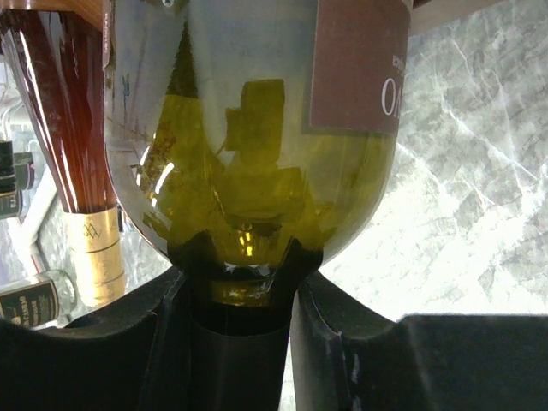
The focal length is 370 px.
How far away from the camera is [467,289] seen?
230 mm

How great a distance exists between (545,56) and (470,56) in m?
0.034

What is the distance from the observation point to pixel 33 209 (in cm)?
59.7

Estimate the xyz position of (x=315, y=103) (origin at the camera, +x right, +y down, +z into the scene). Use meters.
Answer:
(0.009, -0.024, 0.086)

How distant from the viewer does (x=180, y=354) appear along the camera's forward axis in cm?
9.5

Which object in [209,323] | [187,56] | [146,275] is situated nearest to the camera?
[187,56]

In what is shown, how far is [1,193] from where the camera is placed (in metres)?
0.309

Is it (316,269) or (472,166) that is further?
(472,166)

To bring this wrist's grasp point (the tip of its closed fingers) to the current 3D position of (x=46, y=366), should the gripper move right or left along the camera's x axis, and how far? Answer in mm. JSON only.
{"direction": "left", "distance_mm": 16}

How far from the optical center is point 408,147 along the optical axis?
0.237 meters

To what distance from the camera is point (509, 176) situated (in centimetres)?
20.7

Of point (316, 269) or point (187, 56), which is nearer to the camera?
point (187, 56)

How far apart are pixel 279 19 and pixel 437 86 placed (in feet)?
0.571

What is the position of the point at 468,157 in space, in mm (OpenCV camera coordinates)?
(112, -28, 217)

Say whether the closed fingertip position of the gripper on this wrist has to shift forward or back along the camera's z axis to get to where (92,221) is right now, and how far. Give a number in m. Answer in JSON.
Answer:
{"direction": "forward", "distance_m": 0.065}

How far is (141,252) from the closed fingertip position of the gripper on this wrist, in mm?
349

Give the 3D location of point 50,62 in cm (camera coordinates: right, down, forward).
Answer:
(-11.4, -7.3, 18.3)

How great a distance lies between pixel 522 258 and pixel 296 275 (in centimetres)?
17.0

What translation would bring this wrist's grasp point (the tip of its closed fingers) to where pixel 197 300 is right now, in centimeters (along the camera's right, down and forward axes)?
(-1.2, 0.9, -4.2)

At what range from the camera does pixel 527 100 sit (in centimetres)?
19.6

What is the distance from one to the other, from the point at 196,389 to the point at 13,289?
582 millimetres

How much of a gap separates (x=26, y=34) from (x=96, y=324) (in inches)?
7.03

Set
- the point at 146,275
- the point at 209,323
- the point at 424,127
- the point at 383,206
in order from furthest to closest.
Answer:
the point at 146,275
the point at 383,206
the point at 424,127
the point at 209,323

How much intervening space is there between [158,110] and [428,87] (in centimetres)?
18.9

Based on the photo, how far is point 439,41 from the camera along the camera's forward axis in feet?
0.709

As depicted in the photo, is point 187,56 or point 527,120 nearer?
point 187,56

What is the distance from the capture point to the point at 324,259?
10.9 centimetres
